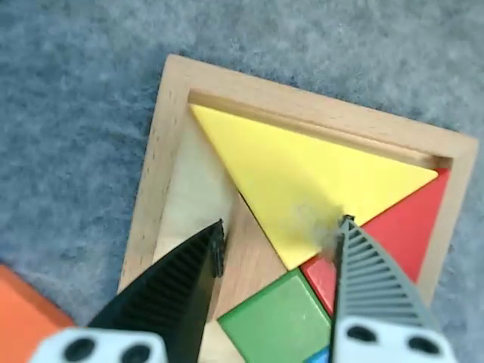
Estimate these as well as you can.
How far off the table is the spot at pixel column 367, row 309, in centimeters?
5 centimetres

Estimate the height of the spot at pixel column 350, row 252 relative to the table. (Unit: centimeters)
3 centimetres

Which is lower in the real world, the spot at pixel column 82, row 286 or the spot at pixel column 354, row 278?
the spot at pixel column 82, row 286

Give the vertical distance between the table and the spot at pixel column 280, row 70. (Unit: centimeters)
0 centimetres

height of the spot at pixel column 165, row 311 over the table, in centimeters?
4 centimetres

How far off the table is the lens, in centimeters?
12 centimetres

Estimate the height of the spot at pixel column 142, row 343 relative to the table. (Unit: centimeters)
5 centimetres

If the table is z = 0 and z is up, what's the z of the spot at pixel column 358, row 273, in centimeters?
4 centimetres

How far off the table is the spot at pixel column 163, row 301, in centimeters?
4 centimetres

